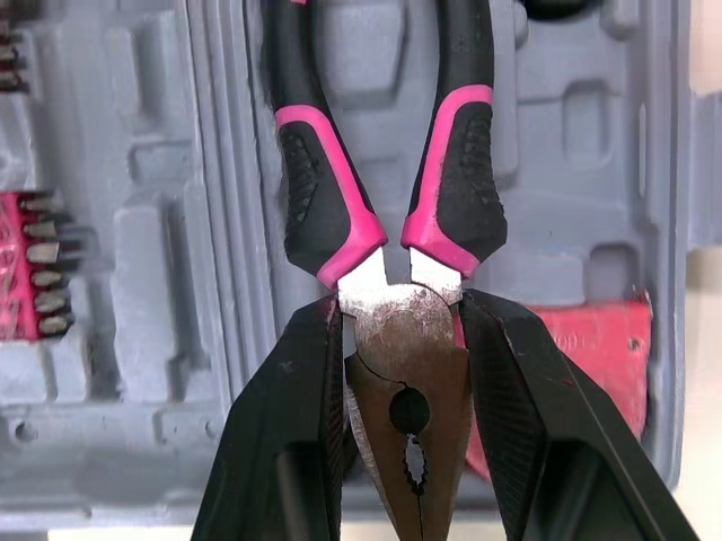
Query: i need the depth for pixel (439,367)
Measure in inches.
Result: That's 3.6 in.
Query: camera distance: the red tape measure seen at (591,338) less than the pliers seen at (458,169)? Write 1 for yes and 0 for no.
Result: 0
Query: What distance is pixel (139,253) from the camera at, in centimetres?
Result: About 13.1 cm.
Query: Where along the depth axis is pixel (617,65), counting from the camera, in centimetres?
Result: Roughly 12.4 cm.
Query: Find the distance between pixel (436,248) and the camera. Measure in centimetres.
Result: Approximately 9.1 cm.
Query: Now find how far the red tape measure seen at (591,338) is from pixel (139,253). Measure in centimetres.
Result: 13.3 cm
